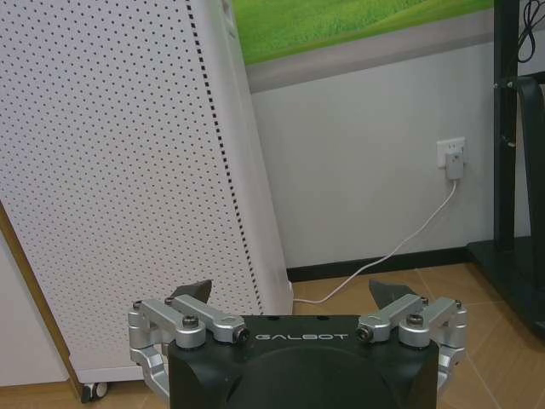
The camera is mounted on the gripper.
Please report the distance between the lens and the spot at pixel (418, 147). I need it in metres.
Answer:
1.044 m
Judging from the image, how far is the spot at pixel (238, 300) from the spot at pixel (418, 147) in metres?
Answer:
0.732 m
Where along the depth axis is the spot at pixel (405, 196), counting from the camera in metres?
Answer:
1.097 m
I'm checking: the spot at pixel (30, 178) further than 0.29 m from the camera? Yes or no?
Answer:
yes
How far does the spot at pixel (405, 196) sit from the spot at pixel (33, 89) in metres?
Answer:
1.021 m
